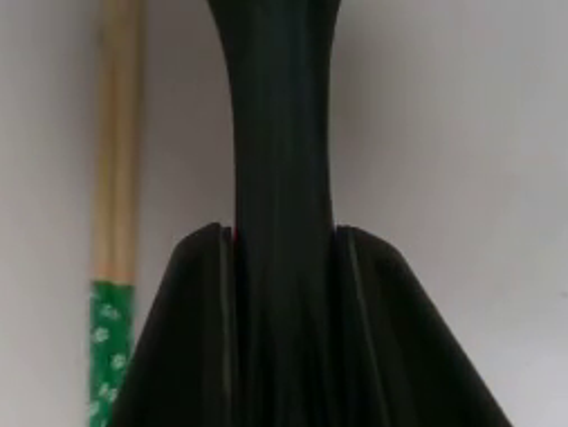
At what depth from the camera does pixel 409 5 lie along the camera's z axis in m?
0.236

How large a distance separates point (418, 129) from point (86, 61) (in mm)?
109

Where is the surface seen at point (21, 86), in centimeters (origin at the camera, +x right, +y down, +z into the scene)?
(-8.7, -4.2, 23.7)

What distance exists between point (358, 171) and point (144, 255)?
74mm

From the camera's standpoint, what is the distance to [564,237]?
0.236m

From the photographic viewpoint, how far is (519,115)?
9.29 inches

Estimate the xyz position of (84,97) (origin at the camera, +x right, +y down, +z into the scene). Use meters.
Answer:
(-0.066, -0.038, 0.237)

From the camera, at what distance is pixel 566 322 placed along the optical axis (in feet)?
0.773

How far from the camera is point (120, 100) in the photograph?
0.771 ft

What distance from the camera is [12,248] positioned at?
237 mm

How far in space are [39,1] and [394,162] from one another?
0.412 feet

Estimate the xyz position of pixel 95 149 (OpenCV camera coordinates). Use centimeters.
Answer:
(-6.2, -2.1, 23.7)

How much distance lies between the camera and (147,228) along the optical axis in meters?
0.236

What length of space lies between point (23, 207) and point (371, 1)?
0.427 feet

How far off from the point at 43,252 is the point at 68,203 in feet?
0.061

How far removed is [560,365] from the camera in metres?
0.235

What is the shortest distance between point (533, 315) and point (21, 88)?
7.11 inches

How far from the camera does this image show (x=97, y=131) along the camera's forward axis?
0.235 meters
